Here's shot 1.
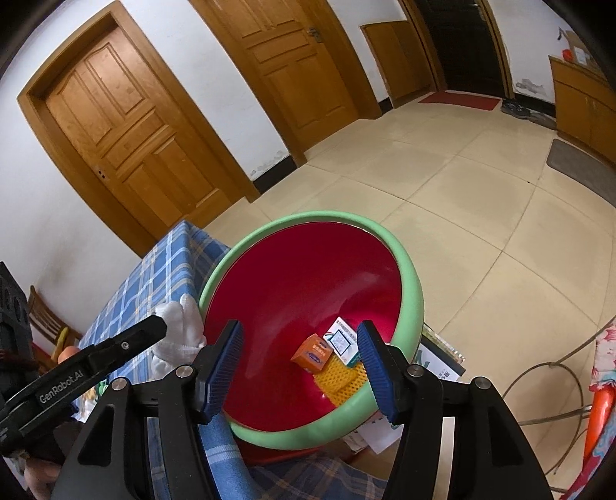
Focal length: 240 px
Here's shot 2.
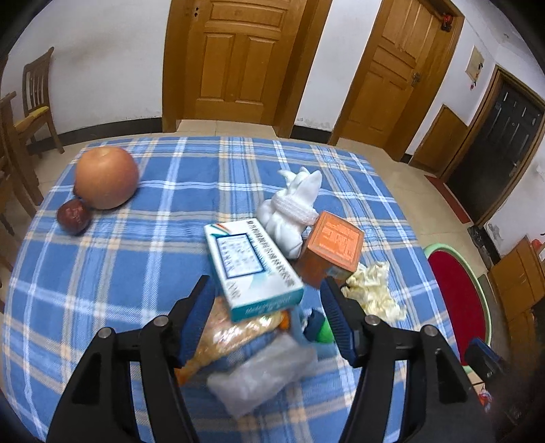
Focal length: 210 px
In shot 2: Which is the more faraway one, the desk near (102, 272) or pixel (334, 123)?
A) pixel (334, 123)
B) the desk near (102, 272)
A
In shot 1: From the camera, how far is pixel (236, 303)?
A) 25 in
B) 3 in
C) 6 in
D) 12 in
D
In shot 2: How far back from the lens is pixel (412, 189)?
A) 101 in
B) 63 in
B
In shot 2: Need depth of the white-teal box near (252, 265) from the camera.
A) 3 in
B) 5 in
B
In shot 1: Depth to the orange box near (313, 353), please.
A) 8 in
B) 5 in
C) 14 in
C
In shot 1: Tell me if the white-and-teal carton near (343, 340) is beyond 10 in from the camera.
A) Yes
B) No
A
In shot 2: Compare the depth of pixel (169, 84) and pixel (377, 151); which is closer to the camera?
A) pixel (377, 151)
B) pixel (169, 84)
B
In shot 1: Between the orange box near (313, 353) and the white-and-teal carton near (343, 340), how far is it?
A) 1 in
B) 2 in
B
